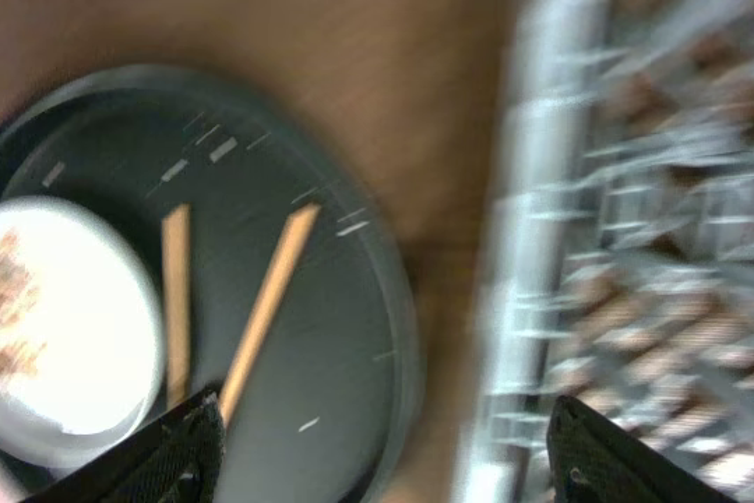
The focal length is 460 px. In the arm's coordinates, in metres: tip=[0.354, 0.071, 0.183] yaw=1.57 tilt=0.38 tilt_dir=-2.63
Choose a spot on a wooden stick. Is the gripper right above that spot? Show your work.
Wooden stick: pixel (300, 221)
Where the gripper would land: (439, 276)
Error right in the image: about -0.090 m
Error up in the image: about 0.034 m
Image right, in the arm's axes = (cos(yaw), sin(yaw)) = (cos(1.57), sin(1.57)) = (0.001, 1.000)
Image up, in the arm's axes = (-sin(yaw), cos(yaw)) = (-1.000, 0.001)
Move = error right * image right + error up * image up = -0.090 * (0.001, 1.000) + 0.034 * (-1.000, 0.001) = (-0.034, -0.090) m
Target = tip + move = (0.354, 0.071) + (-0.034, -0.090) = (0.320, -0.019) m
Length of the move = sqrt((-0.034)^2 + (-0.090)^2) = 0.096 m
Lined up (within 0.02 m)? 0.096 >= 0.02, so no
